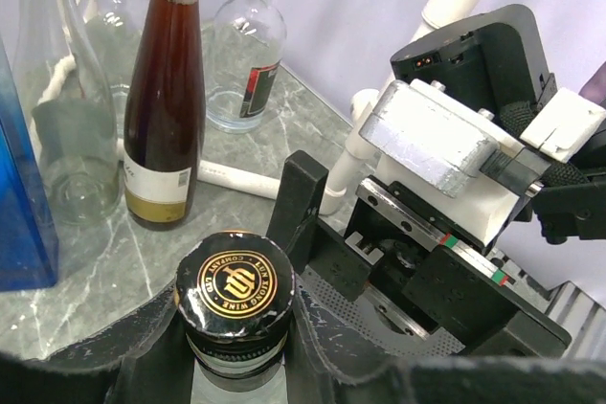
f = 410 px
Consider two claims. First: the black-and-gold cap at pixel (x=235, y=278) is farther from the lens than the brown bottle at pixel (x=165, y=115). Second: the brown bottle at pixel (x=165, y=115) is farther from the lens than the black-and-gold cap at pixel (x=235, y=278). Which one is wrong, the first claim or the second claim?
the first claim
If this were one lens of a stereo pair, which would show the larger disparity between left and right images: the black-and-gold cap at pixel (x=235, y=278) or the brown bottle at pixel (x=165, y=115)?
the black-and-gold cap
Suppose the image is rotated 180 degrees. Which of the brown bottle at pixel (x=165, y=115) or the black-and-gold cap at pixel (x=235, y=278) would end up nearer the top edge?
the black-and-gold cap
